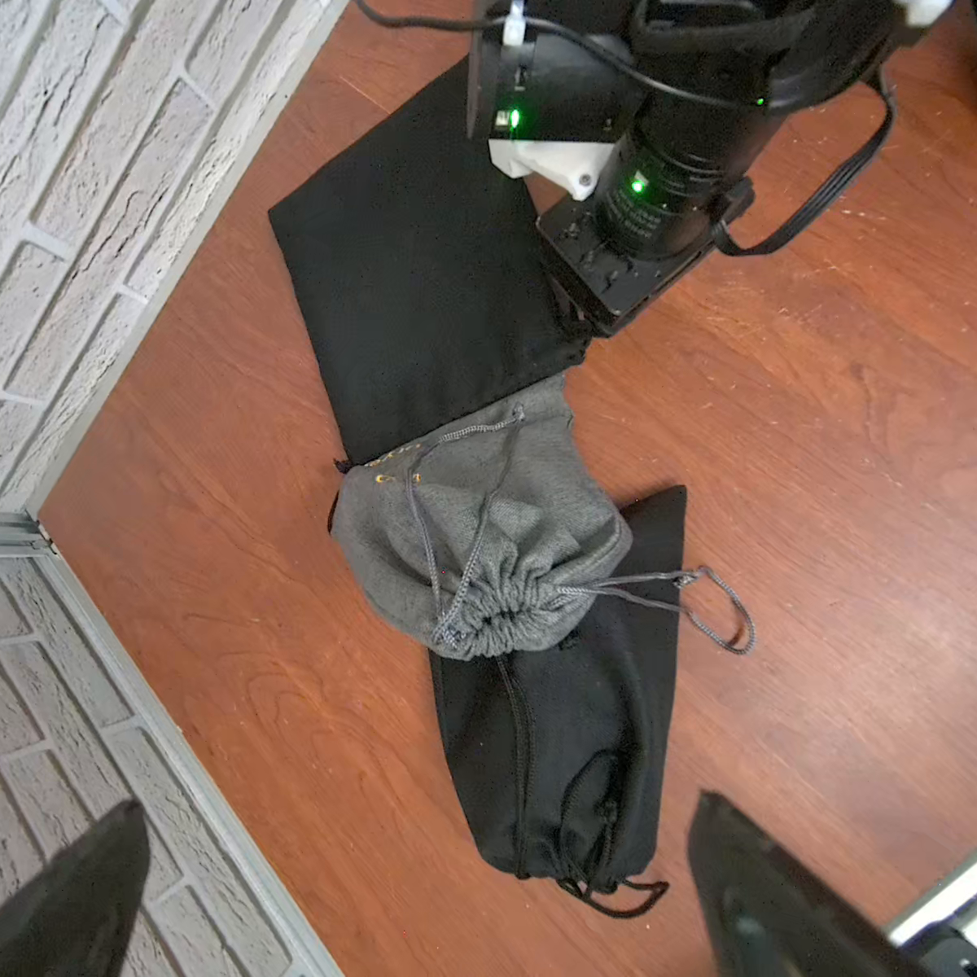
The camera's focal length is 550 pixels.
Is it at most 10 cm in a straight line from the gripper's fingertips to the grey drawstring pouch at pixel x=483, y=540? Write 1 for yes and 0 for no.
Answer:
0
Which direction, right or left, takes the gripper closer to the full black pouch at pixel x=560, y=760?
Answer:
right
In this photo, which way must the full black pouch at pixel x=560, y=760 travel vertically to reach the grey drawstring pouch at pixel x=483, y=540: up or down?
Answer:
up
